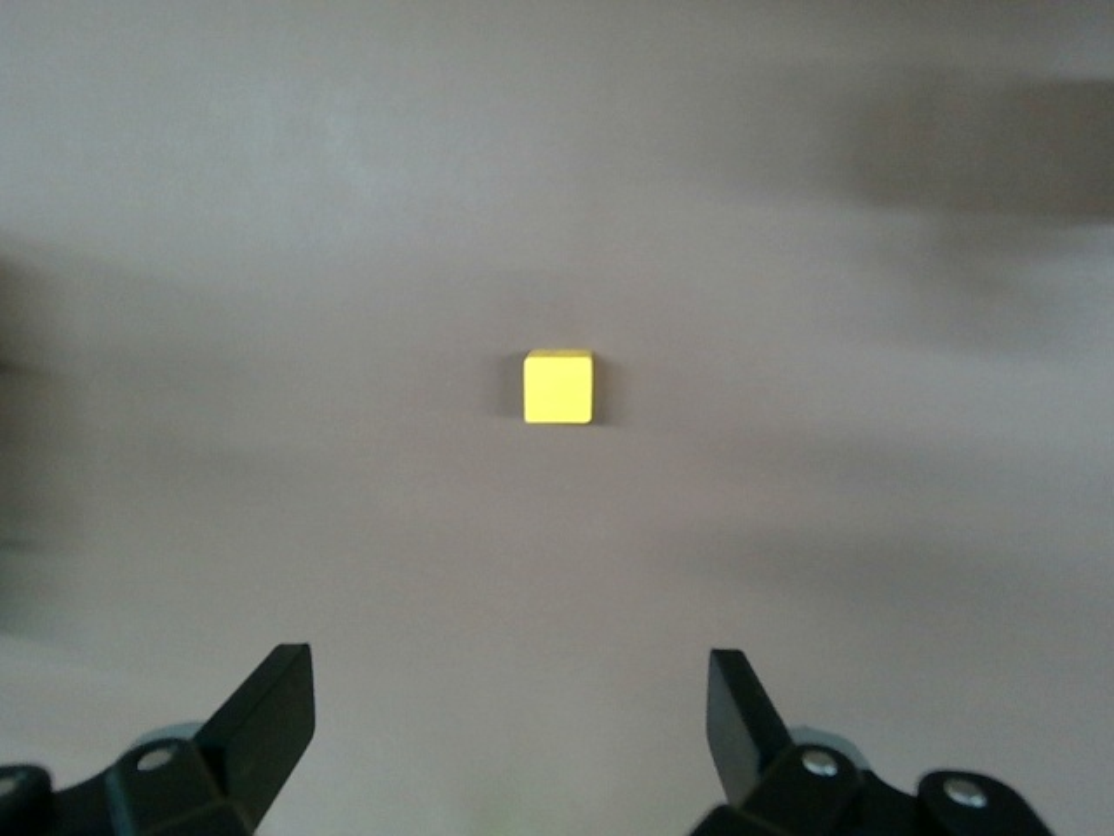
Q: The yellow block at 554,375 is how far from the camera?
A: I'd say 500 millimetres.
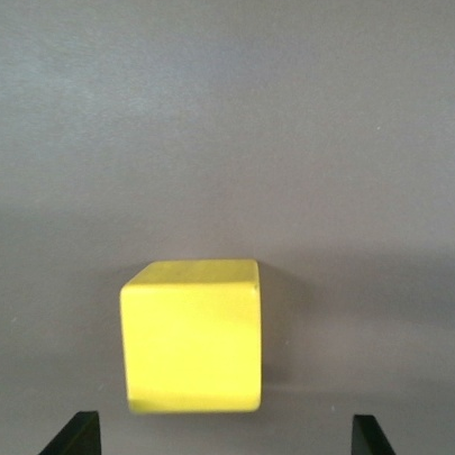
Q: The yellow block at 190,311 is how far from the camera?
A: I'd say 156 millimetres.
